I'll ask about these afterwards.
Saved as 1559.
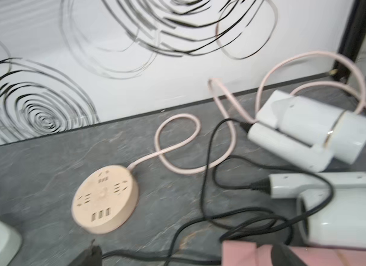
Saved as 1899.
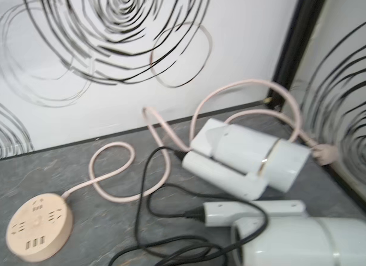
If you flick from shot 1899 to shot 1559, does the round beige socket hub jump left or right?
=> right
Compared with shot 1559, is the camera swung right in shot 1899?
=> yes
